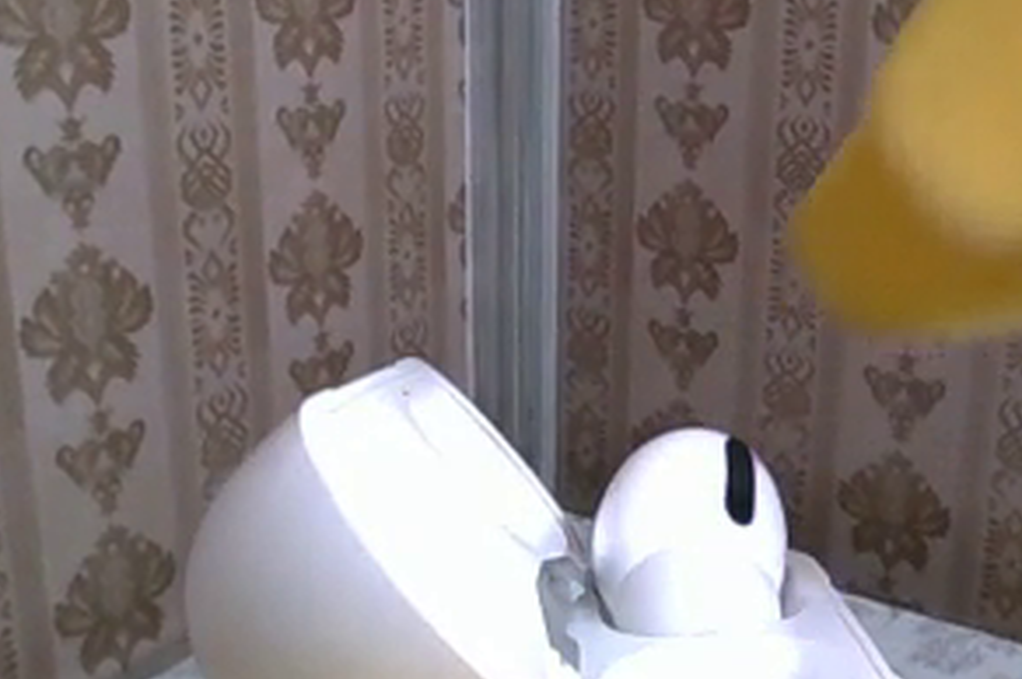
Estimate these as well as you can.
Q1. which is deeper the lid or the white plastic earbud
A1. My answer is the white plastic earbud.

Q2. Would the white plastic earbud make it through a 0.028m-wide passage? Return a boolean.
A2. true

